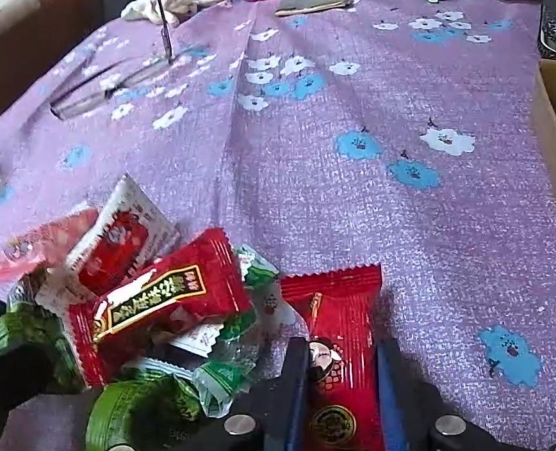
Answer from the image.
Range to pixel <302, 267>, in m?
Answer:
0.157
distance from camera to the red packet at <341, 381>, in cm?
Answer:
10.5
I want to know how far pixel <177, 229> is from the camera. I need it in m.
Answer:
0.188
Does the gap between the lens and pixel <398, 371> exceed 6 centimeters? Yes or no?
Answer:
yes
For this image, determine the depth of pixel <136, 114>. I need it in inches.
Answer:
11.7
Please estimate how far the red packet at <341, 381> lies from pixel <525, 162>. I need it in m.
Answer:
0.143
